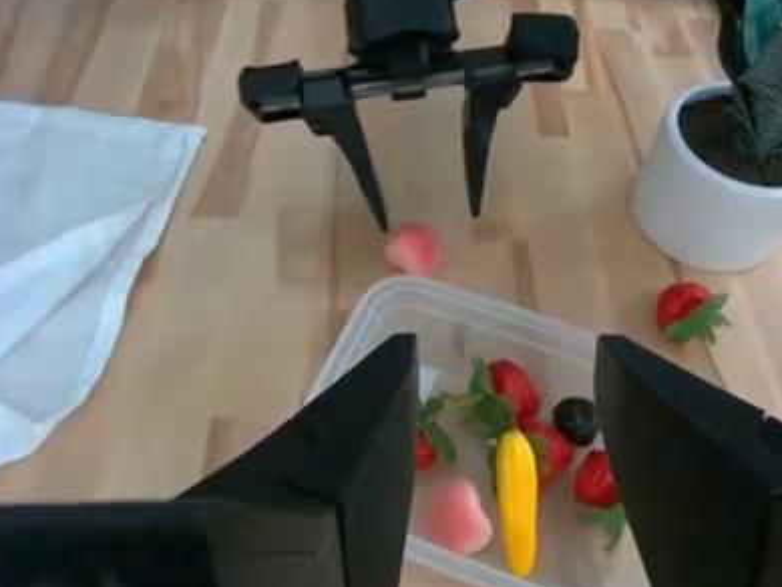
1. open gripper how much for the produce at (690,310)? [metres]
It measures about 0.036 m.
